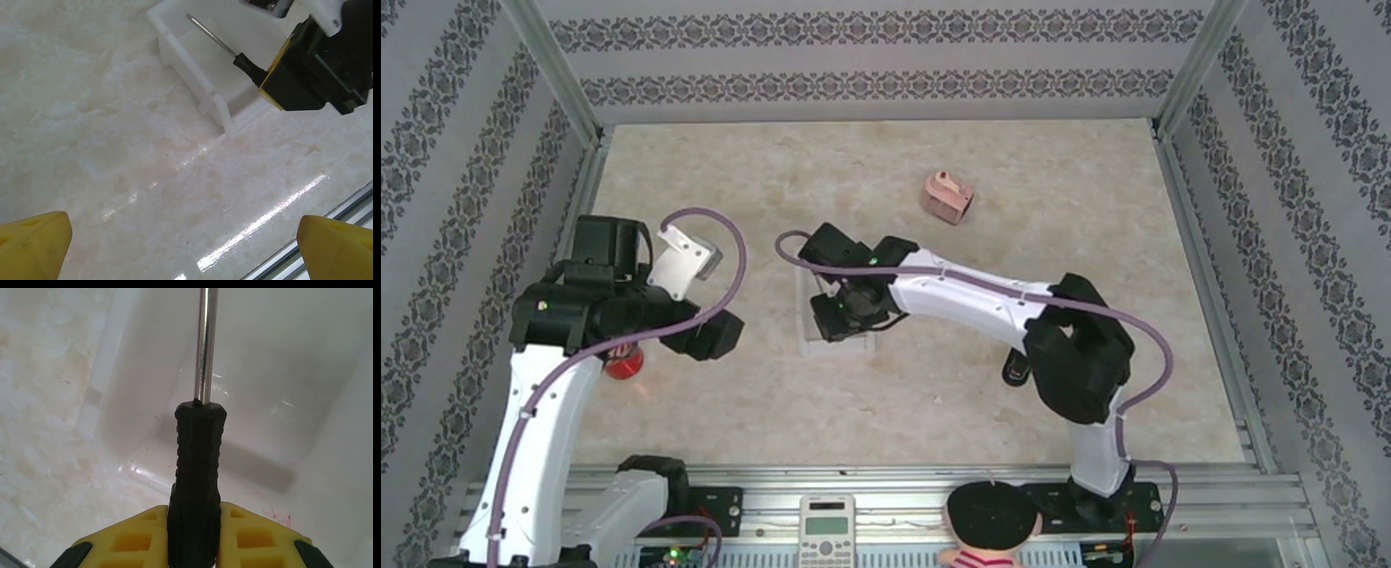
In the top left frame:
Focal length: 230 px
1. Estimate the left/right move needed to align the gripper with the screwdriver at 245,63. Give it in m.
Right by 0.066 m.
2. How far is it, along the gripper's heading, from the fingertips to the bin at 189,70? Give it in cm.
20.4 cm.
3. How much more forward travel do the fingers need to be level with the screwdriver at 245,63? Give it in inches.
7.6 in.
